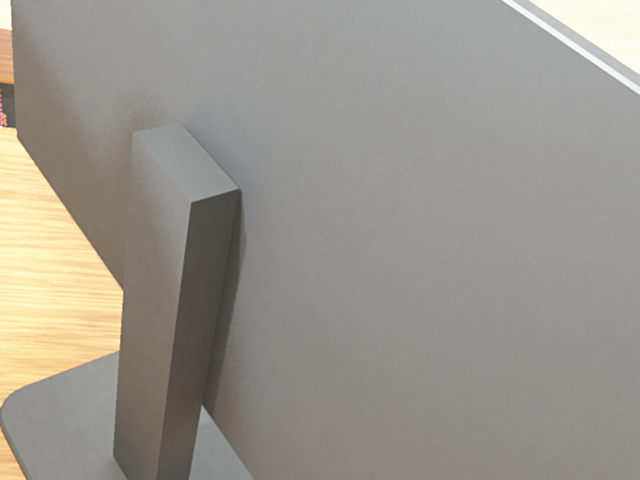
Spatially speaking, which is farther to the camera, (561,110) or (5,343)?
(5,343)

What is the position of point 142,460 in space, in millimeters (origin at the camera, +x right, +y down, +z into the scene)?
(-110, 137, 525)

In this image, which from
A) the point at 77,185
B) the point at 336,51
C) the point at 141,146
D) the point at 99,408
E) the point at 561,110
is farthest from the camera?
the point at 99,408

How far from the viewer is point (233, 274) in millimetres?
414

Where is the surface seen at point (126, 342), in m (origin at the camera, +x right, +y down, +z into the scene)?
(-0.112, 0.059, 0.488)

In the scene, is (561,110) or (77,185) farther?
(77,185)

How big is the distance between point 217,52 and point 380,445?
0.597 ft

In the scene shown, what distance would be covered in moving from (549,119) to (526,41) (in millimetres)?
22

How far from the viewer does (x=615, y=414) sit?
245mm

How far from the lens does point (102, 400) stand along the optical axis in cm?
60.5

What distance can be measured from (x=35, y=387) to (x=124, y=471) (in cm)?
9.6

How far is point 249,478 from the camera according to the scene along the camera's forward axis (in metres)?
0.582

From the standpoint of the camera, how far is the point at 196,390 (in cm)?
47.5

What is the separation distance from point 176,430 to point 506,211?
0.975ft

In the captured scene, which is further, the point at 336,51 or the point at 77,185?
the point at 77,185

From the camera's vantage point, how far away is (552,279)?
0.250 meters

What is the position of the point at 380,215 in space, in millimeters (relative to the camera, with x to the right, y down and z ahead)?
(22, -9, 308)

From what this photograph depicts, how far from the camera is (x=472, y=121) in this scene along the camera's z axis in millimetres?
258

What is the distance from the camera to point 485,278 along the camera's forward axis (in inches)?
10.74

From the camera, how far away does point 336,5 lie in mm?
294

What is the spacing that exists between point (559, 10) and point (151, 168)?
10.968ft

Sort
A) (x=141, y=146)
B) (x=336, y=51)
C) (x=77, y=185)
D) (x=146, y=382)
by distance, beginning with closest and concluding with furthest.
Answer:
(x=336, y=51) → (x=141, y=146) → (x=146, y=382) → (x=77, y=185)

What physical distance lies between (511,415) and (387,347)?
0.203ft
